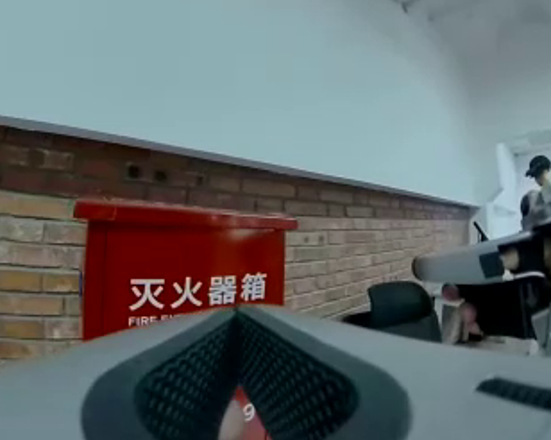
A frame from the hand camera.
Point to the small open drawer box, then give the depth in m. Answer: not in the image
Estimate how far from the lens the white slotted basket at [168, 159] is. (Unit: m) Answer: not in the image
